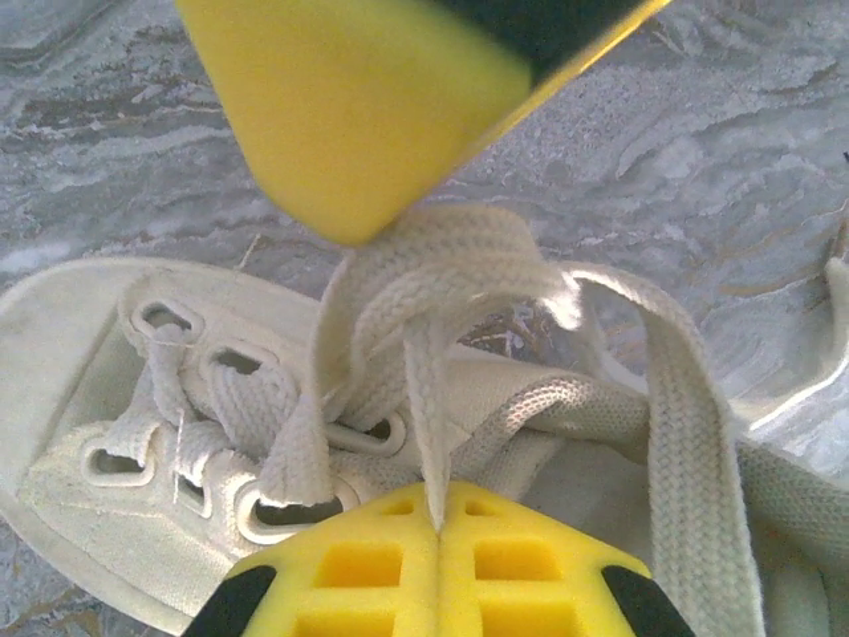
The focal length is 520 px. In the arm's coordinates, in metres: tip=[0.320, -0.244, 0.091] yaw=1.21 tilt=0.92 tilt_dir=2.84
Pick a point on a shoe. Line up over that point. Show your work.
Shoe: at (80, 439)
Spot straight below the gripper: (438, 515)
Offset right in the picture: about -0.094 m
Offset up in the picture: about 0.021 m
Picture right, in the arm's axes = (cos(yaw), sin(yaw)) = (cos(1.21), sin(1.21)) = (0.353, 0.936)
Picture up, in the arm's axes = (-sin(yaw), cos(yaw)) = (-0.936, 0.353)
Move = offset right * picture right + offset up * picture up = -0.094 * (0.353, 0.936) + 0.021 * (-0.936, 0.353) = (-0.053, -0.081) m
Goal = tip + move = (0.320, -0.244) + (-0.053, -0.081) = (0.267, -0.325) m
Length of the move = sqrt((-0.053)^2 + (-0.081)^2) = 0.097 m
Lined up before the move (within 0.02 m)? 0.097 >= 0.02, so no
